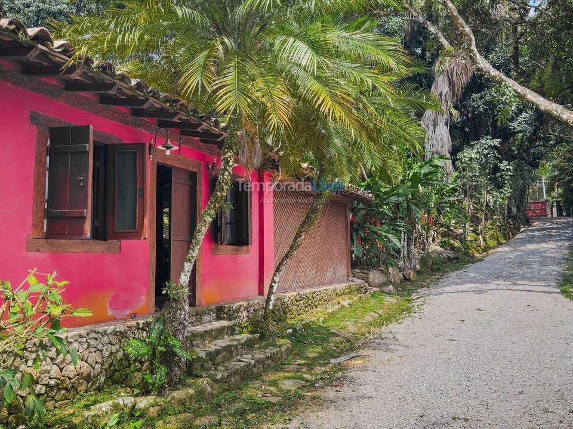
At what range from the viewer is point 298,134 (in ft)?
24.1

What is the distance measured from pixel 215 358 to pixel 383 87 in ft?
13.0

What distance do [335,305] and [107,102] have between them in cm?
705

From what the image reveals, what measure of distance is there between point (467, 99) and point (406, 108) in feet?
52.2

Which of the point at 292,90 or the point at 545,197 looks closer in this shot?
the point at 292,90

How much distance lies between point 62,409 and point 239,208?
15.7 feet

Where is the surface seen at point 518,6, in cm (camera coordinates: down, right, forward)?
(-546, 609, 1331)

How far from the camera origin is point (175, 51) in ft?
20.8

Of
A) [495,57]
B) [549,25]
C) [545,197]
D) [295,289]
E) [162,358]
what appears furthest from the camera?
[545,197]

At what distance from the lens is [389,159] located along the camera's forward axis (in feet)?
28.4

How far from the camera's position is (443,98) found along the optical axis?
18422 millimetres

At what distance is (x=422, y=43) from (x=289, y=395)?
19907 mm

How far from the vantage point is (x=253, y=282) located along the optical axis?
9.42 meters

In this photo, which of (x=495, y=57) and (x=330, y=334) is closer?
(x=330, y=334)

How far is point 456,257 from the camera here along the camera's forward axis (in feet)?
61.9

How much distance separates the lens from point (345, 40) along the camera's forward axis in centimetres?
619

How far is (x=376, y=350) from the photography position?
7735 millimetres

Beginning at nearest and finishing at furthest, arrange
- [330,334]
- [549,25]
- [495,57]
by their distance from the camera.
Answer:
[330,334] < [549,25] < [495,57]

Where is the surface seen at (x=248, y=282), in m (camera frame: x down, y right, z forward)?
(1.23, -0.68, 9.21)

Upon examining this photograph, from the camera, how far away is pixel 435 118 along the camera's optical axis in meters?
18.9

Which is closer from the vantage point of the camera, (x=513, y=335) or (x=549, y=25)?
(x=513, y=335)

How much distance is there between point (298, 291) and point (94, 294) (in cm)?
516

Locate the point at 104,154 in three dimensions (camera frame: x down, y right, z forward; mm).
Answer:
(-702, -2113, 5960)
